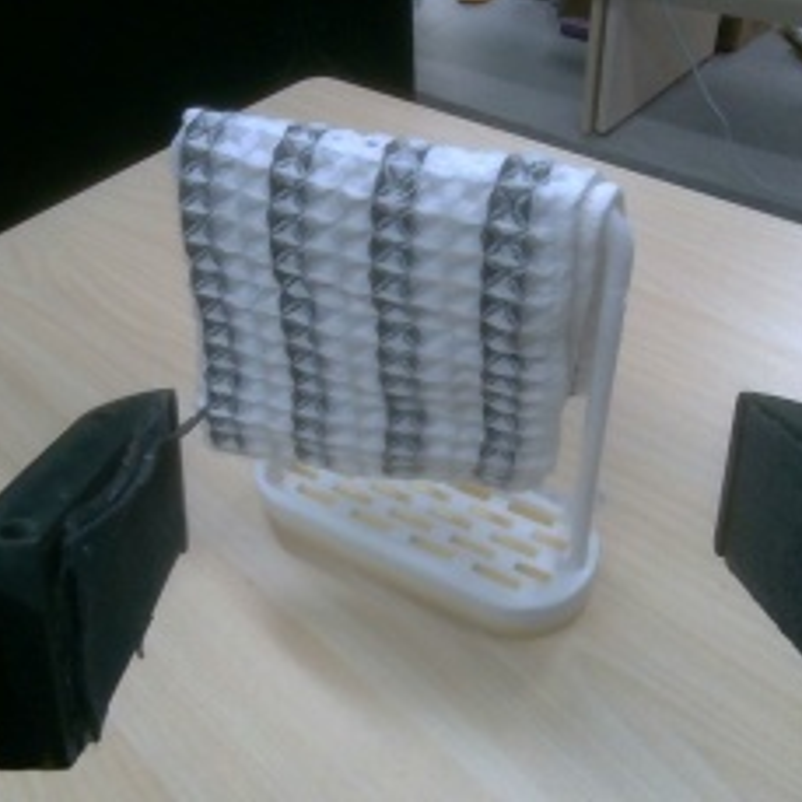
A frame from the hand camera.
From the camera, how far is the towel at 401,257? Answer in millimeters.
228 mm.

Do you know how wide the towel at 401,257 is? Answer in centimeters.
13.7 cm.

